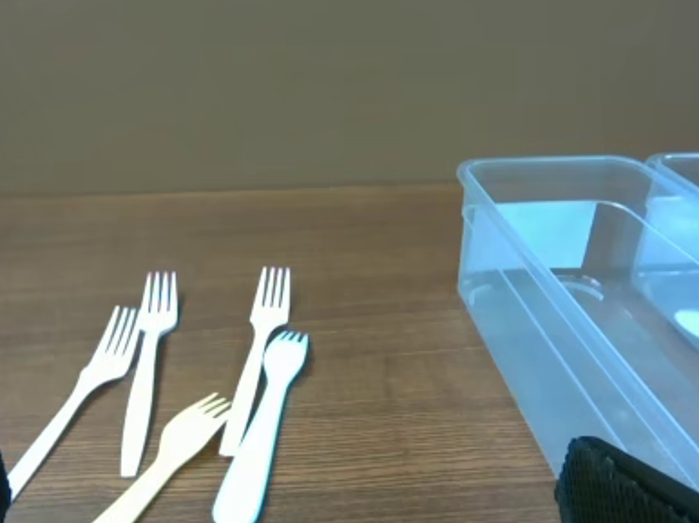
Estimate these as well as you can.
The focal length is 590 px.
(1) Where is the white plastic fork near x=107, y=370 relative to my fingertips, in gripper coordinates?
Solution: Left: 11.5 centimeters; down: 15.8 centimeters; forward: 23.5 centimeters.
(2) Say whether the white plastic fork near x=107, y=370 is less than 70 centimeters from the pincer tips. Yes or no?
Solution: Yes.
